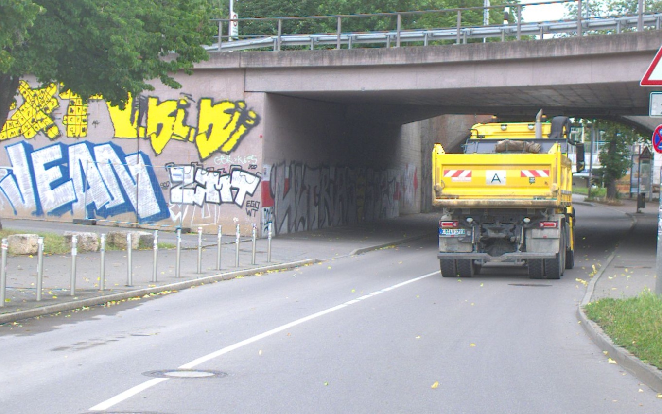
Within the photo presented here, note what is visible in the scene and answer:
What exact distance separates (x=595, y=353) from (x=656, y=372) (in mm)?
3057

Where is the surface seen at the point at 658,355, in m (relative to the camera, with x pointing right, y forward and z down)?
(3.14, 16.06, 1.42)

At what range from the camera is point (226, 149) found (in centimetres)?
5137

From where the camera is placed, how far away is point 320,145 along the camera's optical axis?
186ft

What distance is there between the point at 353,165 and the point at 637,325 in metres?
43.9

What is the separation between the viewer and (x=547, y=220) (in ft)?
110

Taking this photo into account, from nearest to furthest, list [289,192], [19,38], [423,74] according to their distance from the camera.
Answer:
[19,38]
[423,74]
[289,192]

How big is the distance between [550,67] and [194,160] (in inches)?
491

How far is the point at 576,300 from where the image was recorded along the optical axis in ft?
91.6

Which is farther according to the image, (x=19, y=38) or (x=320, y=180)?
(x=320, y=180)

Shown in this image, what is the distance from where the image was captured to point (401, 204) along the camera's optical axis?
73824mm

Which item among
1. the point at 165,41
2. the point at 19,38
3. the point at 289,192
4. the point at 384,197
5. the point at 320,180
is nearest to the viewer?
the point at 19,38

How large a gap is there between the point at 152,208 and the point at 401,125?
75.7ft

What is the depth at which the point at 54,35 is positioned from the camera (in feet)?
119

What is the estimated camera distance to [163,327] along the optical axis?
815 inches

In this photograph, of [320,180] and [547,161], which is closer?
[547,161]

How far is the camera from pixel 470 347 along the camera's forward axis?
18.6m

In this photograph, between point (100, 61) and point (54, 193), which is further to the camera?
point (54, 193)

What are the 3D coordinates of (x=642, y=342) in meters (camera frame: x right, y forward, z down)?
(3.24, 17.39, 1.40)

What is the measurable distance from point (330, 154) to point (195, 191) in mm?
8101

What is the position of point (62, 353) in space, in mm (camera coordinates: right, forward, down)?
(-2733, 16847, 1481)

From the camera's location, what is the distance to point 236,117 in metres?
51.2

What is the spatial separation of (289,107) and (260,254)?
37.5 feet
